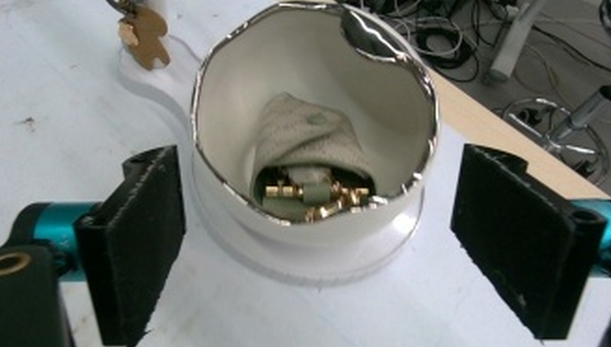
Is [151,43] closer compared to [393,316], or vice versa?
[393,316]

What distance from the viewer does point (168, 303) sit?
0.22m

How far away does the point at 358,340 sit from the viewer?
0.776 ft

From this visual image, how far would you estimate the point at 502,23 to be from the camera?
5.345 feet

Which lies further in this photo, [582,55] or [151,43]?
[582,55]

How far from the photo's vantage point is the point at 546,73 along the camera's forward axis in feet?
4.99

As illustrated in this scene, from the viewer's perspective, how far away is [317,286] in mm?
248

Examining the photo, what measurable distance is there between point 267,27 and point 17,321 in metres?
0.21

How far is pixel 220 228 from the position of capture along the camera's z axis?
0.24 meters

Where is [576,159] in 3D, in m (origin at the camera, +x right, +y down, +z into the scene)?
(0.783, -0.039, 1.207)

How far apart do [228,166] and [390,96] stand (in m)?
0.10

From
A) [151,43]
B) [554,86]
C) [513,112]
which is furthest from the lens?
[554,86]

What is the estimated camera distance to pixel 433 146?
0.635 feet

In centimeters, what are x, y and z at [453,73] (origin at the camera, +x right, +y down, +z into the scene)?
(49.4, -33.3, 139.8)

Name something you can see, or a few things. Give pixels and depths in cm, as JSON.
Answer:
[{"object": "egg-shaped bowl", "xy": [315, 138], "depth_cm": 20.7}]

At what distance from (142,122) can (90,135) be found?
0.04m

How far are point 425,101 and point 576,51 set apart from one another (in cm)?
180.9

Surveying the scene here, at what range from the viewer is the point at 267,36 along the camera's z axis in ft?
0.78
